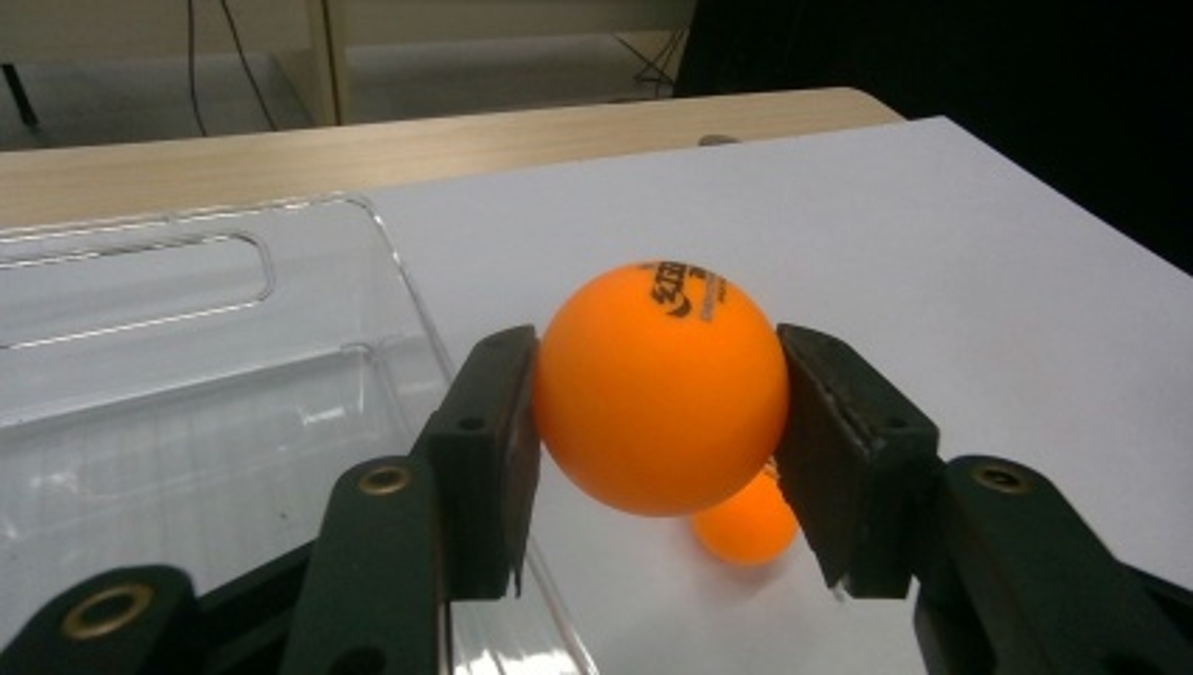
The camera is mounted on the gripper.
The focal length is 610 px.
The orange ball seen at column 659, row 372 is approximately 3.3 cm in width.
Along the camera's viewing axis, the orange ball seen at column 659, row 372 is 7.1 cm out.
